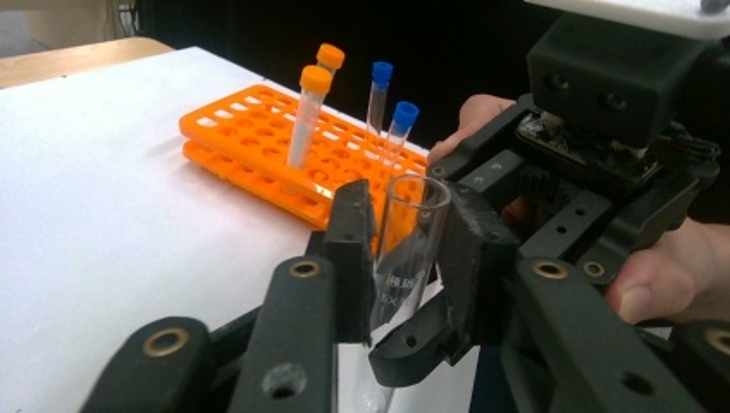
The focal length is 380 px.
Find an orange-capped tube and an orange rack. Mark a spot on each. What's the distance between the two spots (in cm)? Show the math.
Orange-capped tube: pixel (315, 81), depth ≈ 25.4 cm
Orange rack: pixel (236, 131), depth ≈ 32.8 cm
Gap across the image ≈ 8.2 cm
Depth gap = 32.8 - 25.4 = 7.4 cm
Straight-line distance = √(gap across the image² + depth gap²) = √(8.2² + 7.4²) = 11.0 cm
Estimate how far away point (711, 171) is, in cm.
11.8
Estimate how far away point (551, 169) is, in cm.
14.5
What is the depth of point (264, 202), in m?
0.336
